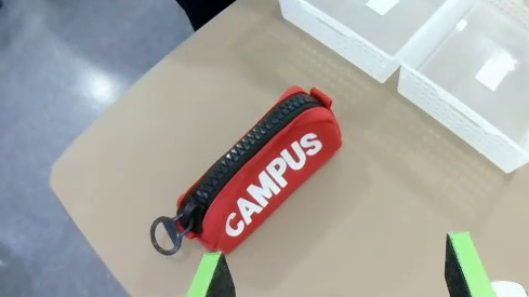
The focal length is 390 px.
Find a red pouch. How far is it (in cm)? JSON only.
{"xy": [295, 138], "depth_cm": 42.7}
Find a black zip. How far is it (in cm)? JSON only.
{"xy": [199, 200], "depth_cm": 38.0}
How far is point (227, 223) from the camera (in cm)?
40.7
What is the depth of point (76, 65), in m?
1.695
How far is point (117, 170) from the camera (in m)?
0.487
